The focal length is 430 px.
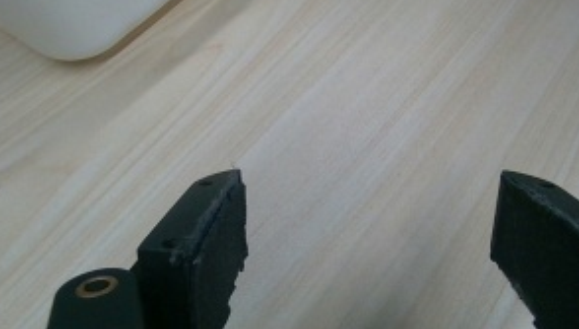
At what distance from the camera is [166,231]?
0.076 metres

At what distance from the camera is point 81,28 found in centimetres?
17.7

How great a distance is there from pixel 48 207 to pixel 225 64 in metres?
0.089

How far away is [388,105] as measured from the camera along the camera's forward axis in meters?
0.171

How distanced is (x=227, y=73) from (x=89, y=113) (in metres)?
0.058

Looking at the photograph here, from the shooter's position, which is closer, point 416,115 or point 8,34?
point 416,115

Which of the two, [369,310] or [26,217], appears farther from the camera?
[26,217]

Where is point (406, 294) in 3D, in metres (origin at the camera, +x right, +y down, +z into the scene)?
(0.038, 0.042, 0.133)

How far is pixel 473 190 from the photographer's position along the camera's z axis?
0.488 ft

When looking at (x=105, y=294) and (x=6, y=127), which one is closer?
(x=105, y=294)

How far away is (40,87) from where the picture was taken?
0.636 feet

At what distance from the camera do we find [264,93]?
7.11 inches

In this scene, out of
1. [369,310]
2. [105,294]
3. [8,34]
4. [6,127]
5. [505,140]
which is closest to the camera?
[105,294]

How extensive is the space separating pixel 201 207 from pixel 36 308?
9.7 centimetres

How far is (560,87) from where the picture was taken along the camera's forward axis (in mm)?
168

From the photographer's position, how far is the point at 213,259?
0.080 metres

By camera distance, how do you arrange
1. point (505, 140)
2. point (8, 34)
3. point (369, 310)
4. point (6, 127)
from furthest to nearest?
point (8, 34) → point (6, 127) → point (505, 140) → point (369, 310)

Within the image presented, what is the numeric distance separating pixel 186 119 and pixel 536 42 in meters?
0.157

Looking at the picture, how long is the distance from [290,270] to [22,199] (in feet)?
0.340

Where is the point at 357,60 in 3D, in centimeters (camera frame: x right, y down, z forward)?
(3.0, -4.6, 18.5)

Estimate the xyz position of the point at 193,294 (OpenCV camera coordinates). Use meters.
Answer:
(-0.015, 0.021, 0.071)

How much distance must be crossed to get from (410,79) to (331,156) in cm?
5.0

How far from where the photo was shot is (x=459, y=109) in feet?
0.549
